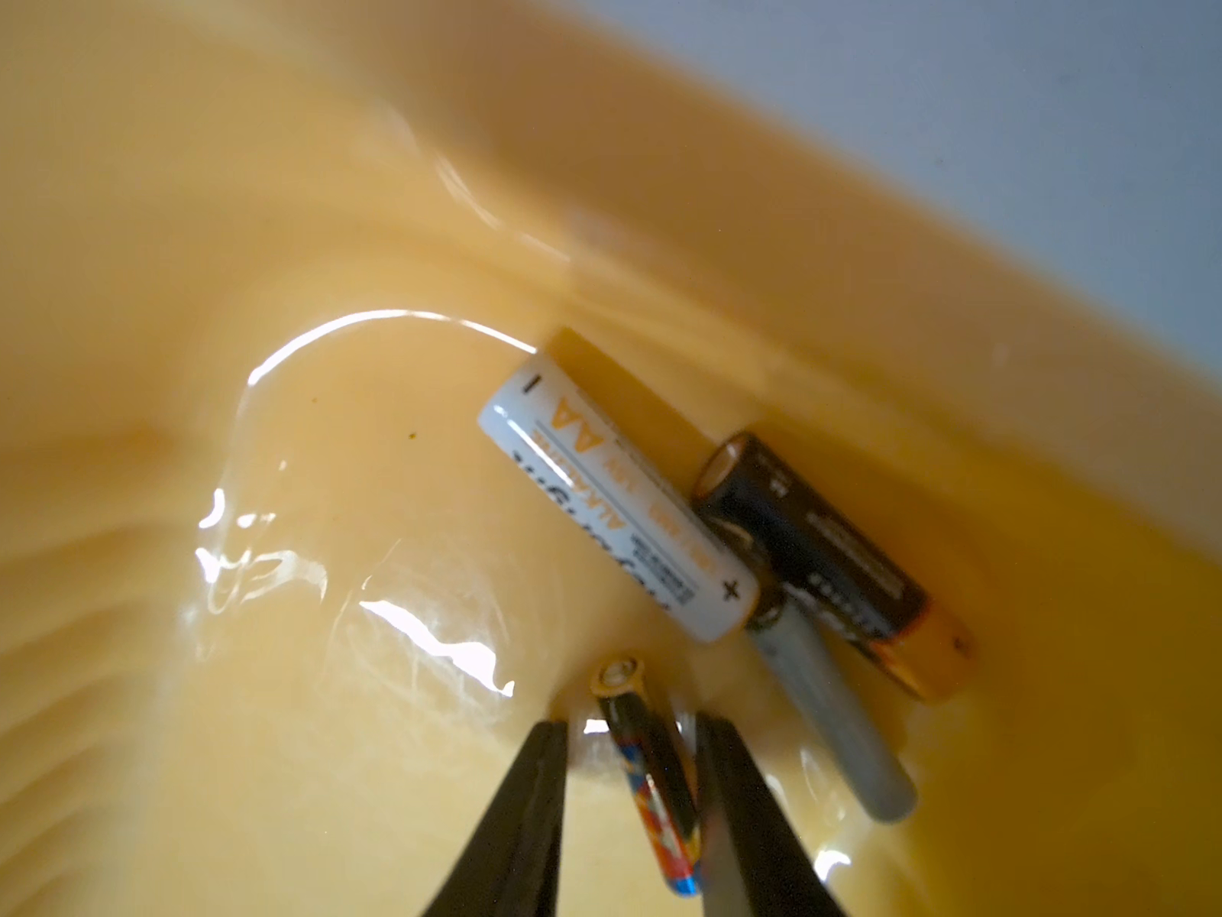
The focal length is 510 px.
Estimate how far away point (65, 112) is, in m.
0.065
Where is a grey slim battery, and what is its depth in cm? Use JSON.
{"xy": [832, 716], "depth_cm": 8.3}
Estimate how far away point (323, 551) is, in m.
0.089
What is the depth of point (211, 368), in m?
0.080
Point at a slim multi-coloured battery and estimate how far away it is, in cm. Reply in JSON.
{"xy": [652, 781], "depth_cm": 8.0}
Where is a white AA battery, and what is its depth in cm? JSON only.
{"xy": [618, 494], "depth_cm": 7.3}
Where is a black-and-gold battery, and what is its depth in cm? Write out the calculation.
Position in the image: (828, 563)
Opposite edges: (710, 458), (959, 681)
Apparent size = √((959 - 710)² + (681 - 458)²) = 334 px
Actual size ≈ 5.1 cm
Depth = focal length · actual size / apparent size = 510 · 5.1 / 334 = 7.8 cm
